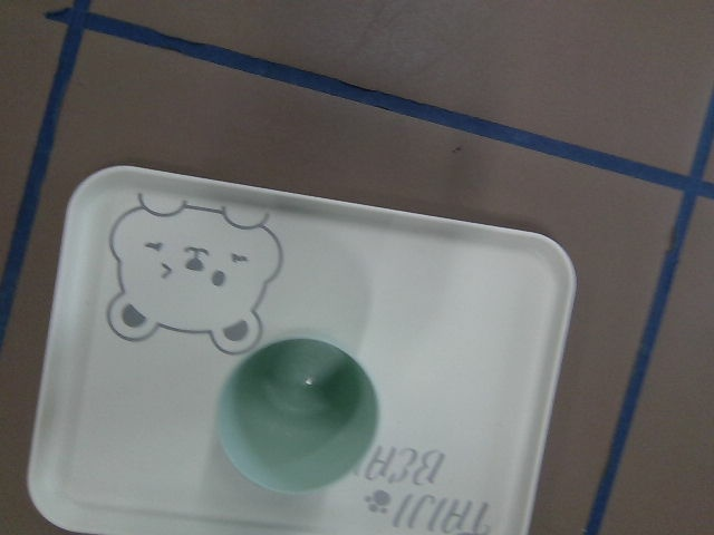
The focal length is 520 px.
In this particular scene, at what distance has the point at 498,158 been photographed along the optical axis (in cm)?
32.8

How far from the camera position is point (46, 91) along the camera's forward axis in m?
0.304

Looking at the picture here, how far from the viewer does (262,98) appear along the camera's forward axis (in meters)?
0.314

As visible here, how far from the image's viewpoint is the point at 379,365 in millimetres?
328

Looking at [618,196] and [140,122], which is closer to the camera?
[140,122]

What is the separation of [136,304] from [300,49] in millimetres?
185

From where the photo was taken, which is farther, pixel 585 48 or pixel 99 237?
pixel 585 48

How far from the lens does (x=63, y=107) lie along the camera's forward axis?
30.5cm

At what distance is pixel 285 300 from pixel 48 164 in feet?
0.531

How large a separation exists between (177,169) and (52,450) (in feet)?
0.610

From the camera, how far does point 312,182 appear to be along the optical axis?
31.9 cm

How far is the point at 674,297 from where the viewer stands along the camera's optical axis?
1.121 feet

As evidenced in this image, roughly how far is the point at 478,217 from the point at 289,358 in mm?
148

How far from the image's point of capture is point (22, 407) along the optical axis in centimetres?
31.2

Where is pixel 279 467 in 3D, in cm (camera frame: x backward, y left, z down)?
(-27.3, 4.2, 10.7)

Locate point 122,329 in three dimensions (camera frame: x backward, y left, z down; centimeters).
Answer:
(-31.3, 14.3, 3.9)

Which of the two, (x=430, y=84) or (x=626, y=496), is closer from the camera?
(x=430, y=84)

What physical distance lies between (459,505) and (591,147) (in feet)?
0.813

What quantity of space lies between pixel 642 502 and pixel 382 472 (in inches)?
7.08

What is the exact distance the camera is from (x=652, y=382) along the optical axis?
0.344 meters

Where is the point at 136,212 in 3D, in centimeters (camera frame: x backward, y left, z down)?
(-31.0, 13.3, -3.2)
